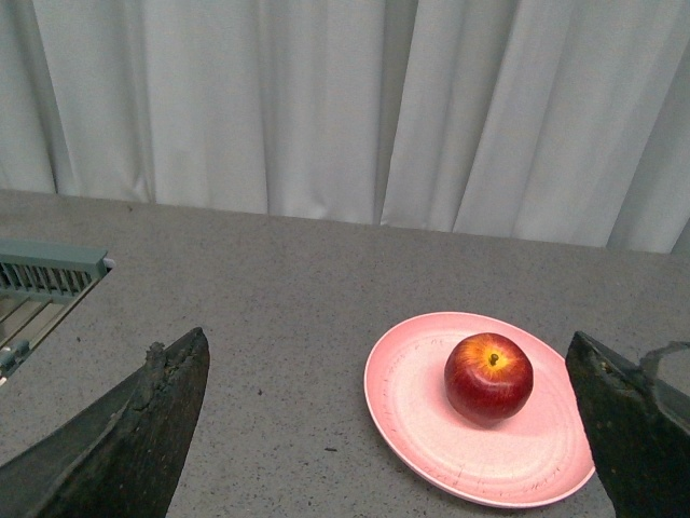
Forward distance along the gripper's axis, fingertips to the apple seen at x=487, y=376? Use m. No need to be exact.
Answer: 0.20 metres
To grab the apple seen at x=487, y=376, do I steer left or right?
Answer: Right
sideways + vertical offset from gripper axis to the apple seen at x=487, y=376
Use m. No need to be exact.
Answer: 0.12 metres right and 0.21 metres down
